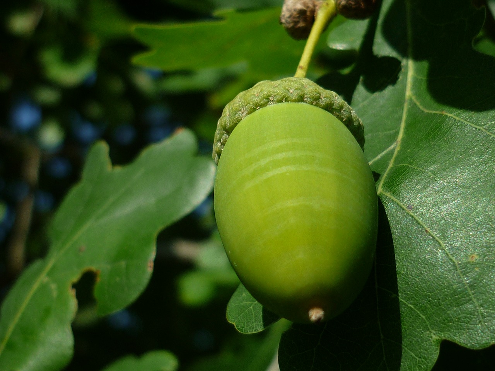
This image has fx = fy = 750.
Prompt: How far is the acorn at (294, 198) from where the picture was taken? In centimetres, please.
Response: 7 centimetres

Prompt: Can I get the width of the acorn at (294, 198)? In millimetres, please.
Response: 14 millimetres

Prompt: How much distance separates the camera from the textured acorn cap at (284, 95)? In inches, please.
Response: 3 inches

